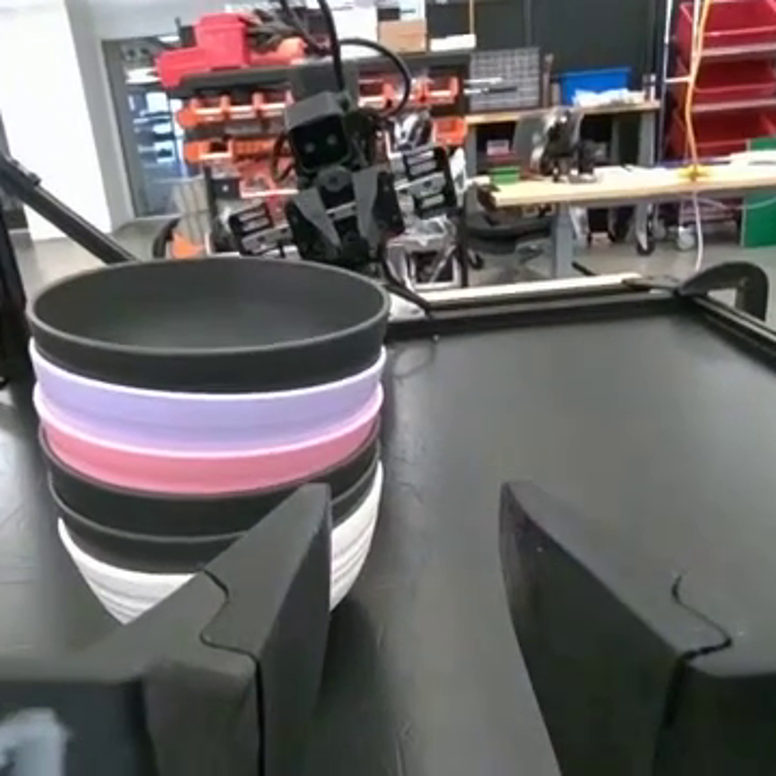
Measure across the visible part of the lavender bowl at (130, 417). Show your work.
Real size ≈ 11.8 cm
Edges: (45, 396), (366, 404)
Size in pixels = √((366 - 45)² + (404 - 396)²) = 321 px
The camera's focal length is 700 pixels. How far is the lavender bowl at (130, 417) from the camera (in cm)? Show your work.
Distance from the camera = focal length · real size / size in pixels = 700 · 11.8 / 321 = 25.7 cm
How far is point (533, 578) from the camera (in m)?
0.090
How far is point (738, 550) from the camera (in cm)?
35.7
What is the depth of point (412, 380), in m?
0.616
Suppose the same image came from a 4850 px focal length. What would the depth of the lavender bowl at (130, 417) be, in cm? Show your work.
Distance from the camera = focal length · real size / size in pixels = 4850 · 11.8 / 321 = 178.3 cm
